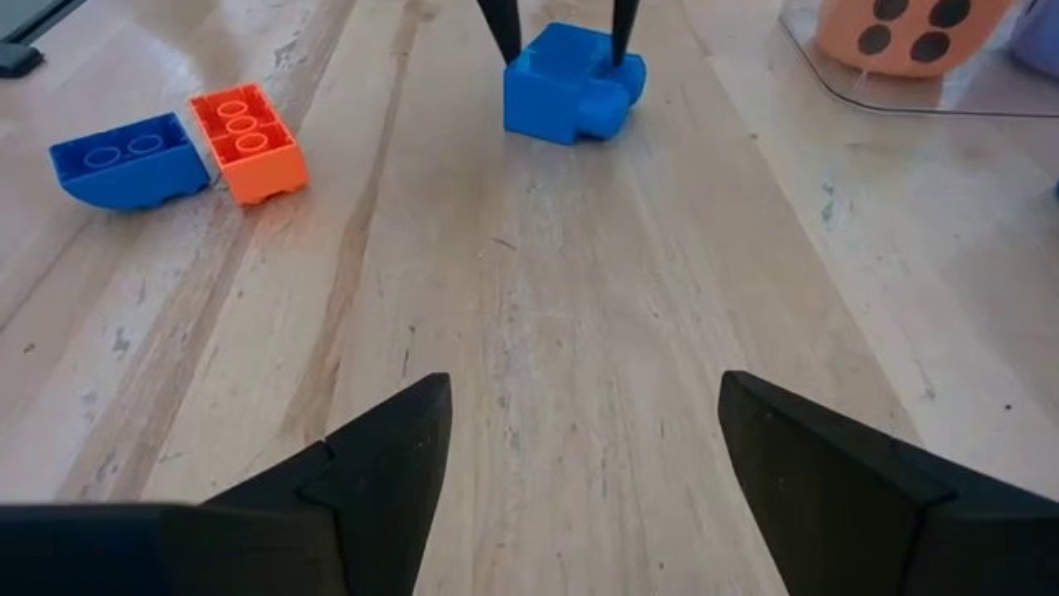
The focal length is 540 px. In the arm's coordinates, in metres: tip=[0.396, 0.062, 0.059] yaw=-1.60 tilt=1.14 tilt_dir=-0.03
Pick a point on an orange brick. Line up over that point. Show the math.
Orange brick: pixel (255, 148)
Spot straight below the gripper: (571, 515)
Gap right in the picture: about -0.126 m
Gap up in the picture: about 0.139 m
Picture right, in the arm's axes = (cos(yaw), sin(yaw)) = (cos(-1.60), sin(-1.60)) = (-0.029, -1.000)
Picture up, in the arm's axes = (-sin(yaw), cos(yaw)) = (1.000, -0.029)
Move = gap right * picture right + gap up * picture up = -0.126 * (-0.029, -1.000) + 0.139 * (1.000, -0.029) = (0.143, 0.122) m
Goal = tip + move = (0.396, 0.062) + (0.143, 0.122) = (0.539, 0.184) m
Length of the move = sqrt(0.143^2 + 0.122^2) = 0.188 m
Lined up already (within 0.02 m)? 0.188 >= 0.02, so no
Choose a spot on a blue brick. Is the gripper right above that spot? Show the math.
Blue brick: pixel (129, 166)
Spot straight below the gripper: (571, 515)
Gap right in the picture: about -0.171 m
Gap up in the picture: about 0.124 m
Picture right, in the arm's axes = (cos(yaw), sin(yaw)) = (cos(-1.60), sin(-1.60)) = (-0.029, -1.000)
Picture up, in the arm's axes = (-sin(yaw), cos(yaw)) = (1.000, -0.029)
Move = gap right * picture right + gap up * picture up = -0.171 * (-0.029, -1.000) + 0.124 * (1.000, -0.029) = (0.129, 0.167) m
Goal = tip + move = (0.396, 0.062) + (0.129, 0.167) = (0.525, 0.229) m
Length of the move = sqrt(0.129^2 + 0.167^2) = 0.211 m
Lined up (within 0.02 m)? 0.211 >= 0.02, so no
